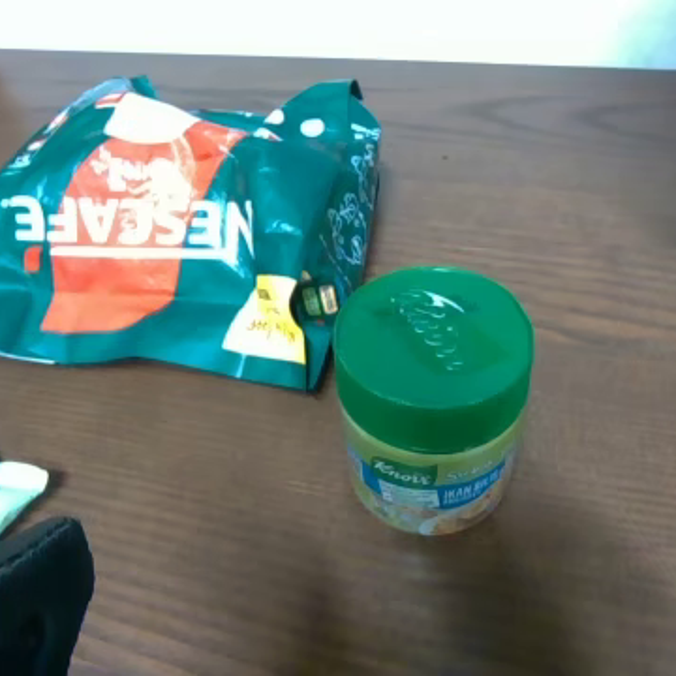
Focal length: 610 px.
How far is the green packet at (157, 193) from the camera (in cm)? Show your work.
Real size ≈ 12.4 cm
Opposite edges: (140, 357), (167, 105)
Size in the image = √((167 - 140)² + (357 - 105)²) = 253 px
Depth = focal length · real size / size in the image = 610 · 12.4 / 253 = 29.9 cm
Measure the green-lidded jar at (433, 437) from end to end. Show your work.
Real size ≈ 9.9 cm
Opposite edges: (433, 267), (433, 534)
Size in the image = 534 - 267 = 267 px
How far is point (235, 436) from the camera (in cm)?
27.4
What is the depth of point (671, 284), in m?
0.337
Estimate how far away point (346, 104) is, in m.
0.360
